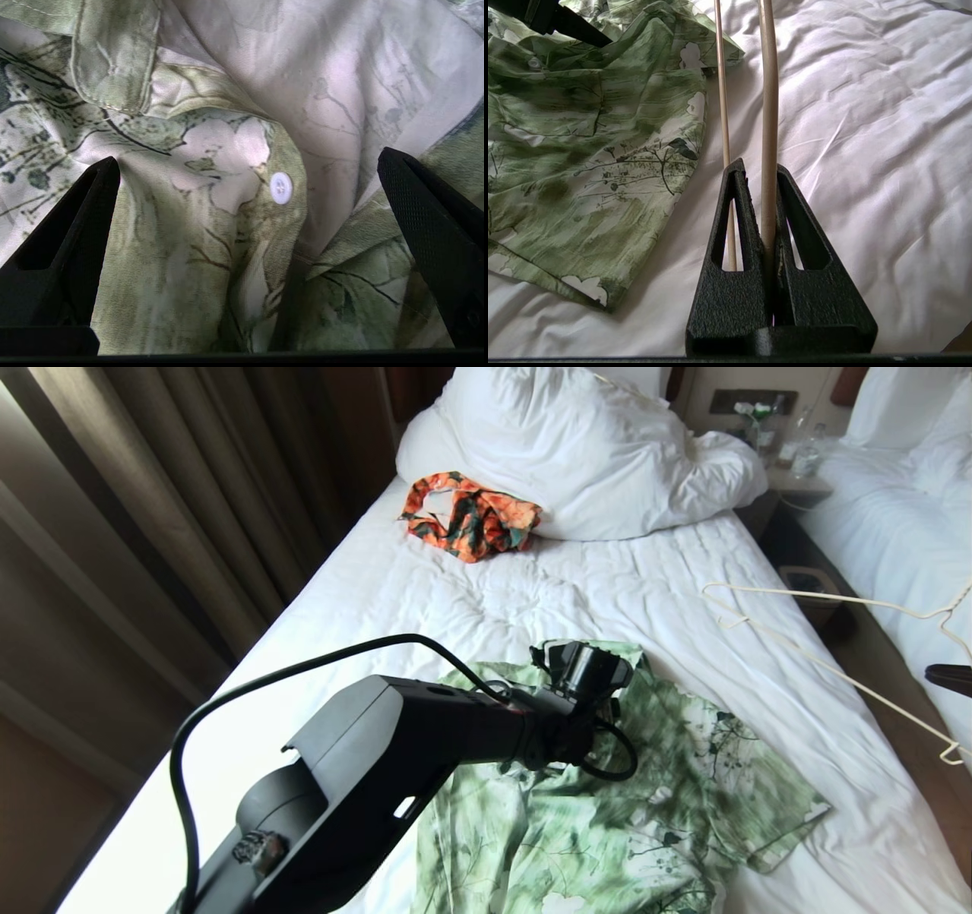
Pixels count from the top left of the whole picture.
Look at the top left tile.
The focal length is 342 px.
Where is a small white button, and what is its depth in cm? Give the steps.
Location: (280, 188)
Edge pixels: (281, 172), (281, 204)
Span in pixels = 204 - 172 = 32 px
Physical span: about 1.2 cm
Distance = focal length * physical span / span in pixels = 342 * 1.2 / 32 = 12.8 cm
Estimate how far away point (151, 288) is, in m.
0.131
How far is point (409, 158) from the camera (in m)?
0.116
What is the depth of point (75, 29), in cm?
12.0
